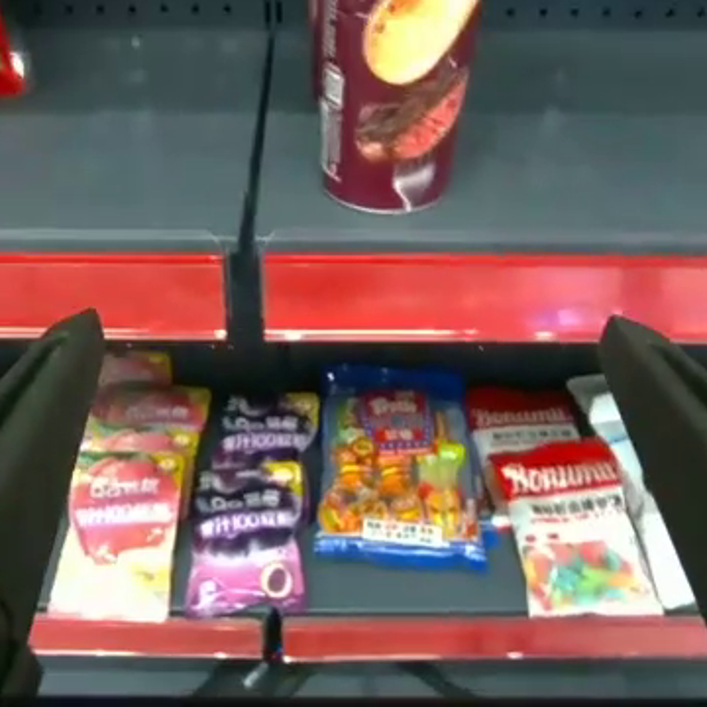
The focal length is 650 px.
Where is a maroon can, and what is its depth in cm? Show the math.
Location: (389, 99)
Edges: (319, 107), (462, 107)
Size in pixels = 462 - 319 = 143 px
Physical size ≈ 6.3 cm
Distance = focal length * physical size / size in pixels = 650 * 6.3 / 143 = 28.6 cm
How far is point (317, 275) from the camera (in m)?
0.285
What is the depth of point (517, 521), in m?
0.616
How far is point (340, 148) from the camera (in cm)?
29.4
